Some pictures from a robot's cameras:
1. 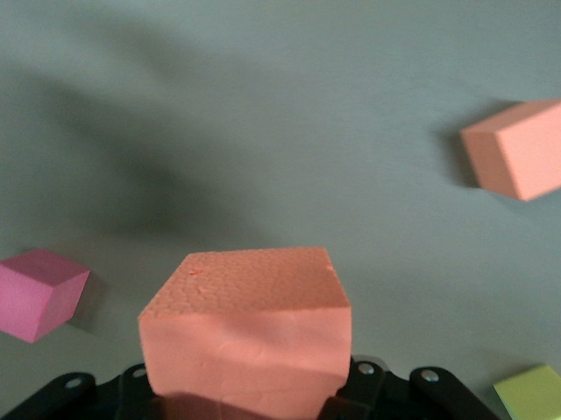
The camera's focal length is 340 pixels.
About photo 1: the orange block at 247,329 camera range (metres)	0.094
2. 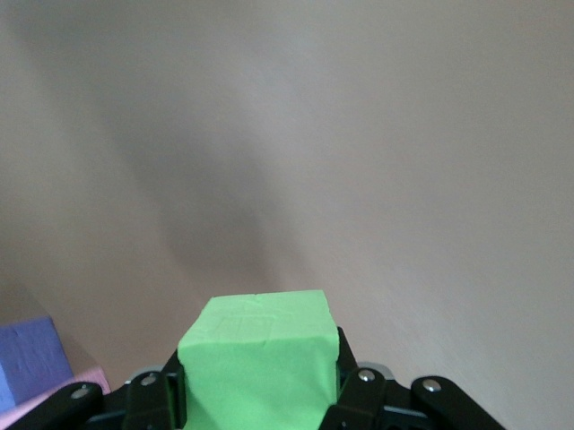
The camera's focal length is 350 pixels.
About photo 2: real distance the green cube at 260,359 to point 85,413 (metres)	0.053
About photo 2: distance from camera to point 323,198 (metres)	0.298
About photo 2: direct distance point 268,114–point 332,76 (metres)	0.066
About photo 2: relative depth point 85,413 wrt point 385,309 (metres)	-0.185
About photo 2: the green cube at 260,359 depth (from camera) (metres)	0.117
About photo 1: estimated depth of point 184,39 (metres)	0.302
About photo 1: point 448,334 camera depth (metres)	0.353
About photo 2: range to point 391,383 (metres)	0.116
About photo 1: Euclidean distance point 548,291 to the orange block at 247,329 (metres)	0.367
